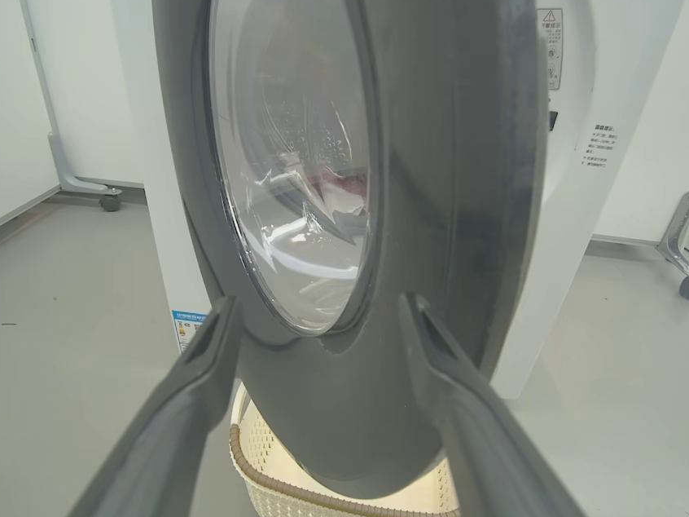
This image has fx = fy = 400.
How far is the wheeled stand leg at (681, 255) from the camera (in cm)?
97.1
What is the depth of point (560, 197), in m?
0.43
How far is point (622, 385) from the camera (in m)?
0.67
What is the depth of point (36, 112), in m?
0.97
